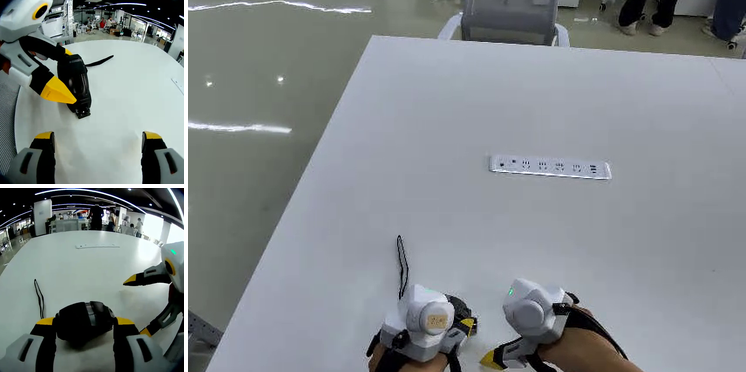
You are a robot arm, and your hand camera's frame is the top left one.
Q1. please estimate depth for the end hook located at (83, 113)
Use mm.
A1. 137mm

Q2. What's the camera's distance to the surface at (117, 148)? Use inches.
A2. 4.2in

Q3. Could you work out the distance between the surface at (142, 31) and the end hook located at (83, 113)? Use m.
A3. 5.972m

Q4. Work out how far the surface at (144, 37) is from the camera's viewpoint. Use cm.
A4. 348.3cm

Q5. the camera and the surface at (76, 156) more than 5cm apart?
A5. Yes

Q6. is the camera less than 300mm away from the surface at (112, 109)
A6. Yes

